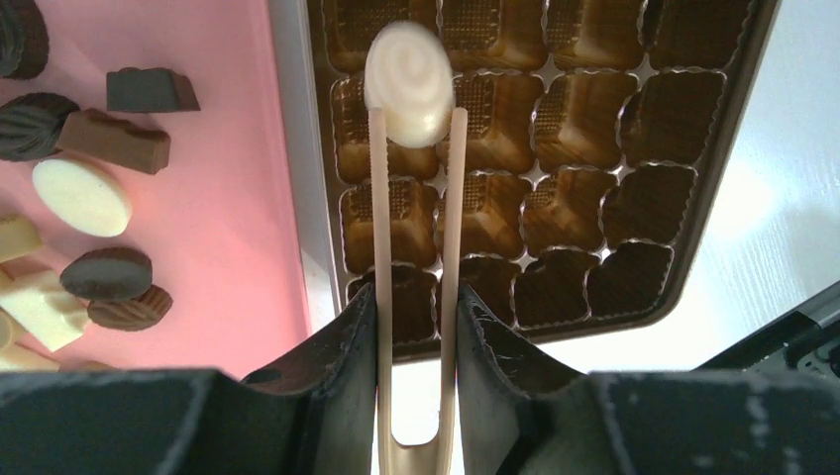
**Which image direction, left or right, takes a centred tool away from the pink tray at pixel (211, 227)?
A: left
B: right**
B: right

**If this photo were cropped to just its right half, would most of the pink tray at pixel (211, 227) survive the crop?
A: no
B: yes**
A: no

